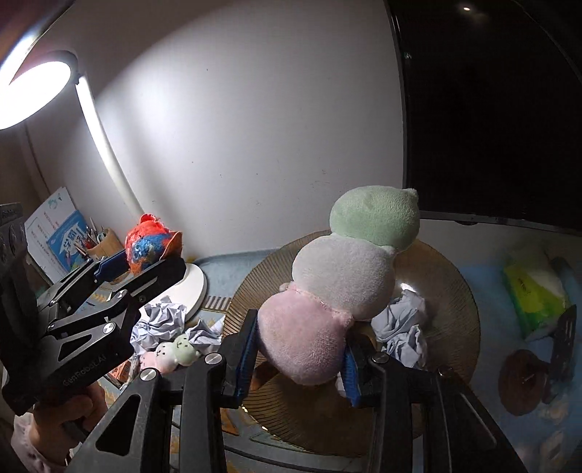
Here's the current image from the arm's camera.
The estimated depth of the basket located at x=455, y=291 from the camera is 207 millimeters.
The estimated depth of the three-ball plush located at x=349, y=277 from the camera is 93 millimeters.
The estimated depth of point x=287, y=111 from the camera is 231 millimeters.
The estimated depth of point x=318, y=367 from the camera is 82 millimeters.
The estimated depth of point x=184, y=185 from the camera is 329 millimeters.
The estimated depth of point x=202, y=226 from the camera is 384 millimeters.
